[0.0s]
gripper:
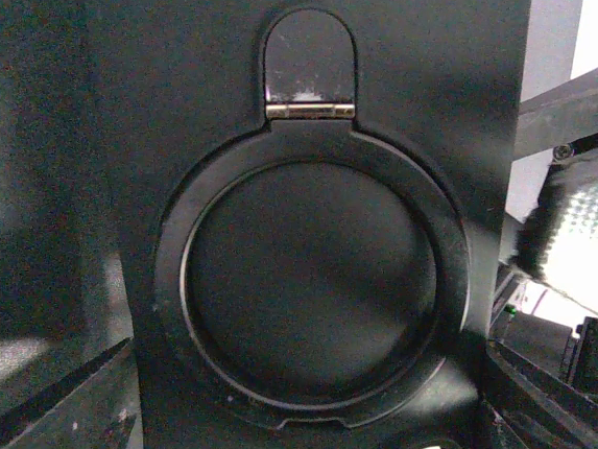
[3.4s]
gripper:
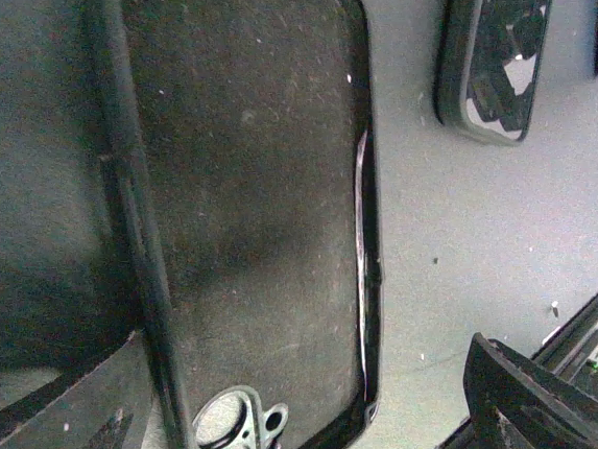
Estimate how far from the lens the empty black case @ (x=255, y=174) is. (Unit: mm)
about 111 mm
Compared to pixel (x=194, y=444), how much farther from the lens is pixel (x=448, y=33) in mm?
about 46 mm
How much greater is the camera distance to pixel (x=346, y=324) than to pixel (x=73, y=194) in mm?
about 66 mm
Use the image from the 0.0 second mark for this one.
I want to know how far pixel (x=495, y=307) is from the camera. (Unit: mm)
about 389 mm
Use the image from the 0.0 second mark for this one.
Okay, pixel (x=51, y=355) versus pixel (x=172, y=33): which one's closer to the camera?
pixel (x=172, y=33)
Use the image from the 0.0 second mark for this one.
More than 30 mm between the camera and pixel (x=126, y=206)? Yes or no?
yes
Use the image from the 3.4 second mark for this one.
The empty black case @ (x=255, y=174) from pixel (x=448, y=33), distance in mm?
about 102 mm
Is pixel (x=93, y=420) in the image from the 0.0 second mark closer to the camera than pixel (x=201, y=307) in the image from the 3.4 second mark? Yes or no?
yes
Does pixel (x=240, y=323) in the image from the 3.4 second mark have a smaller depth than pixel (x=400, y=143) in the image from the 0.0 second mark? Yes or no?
no
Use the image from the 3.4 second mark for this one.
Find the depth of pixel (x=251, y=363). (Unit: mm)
about 121 mm
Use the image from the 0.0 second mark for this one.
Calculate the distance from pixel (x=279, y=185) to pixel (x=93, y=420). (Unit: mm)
about 47 mm
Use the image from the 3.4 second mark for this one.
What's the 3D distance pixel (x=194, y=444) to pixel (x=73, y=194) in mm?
about 72 mm
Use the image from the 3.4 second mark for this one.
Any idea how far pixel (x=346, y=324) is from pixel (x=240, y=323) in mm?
about 48 mm
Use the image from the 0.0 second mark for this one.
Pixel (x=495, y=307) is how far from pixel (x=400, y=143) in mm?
about 375 mm
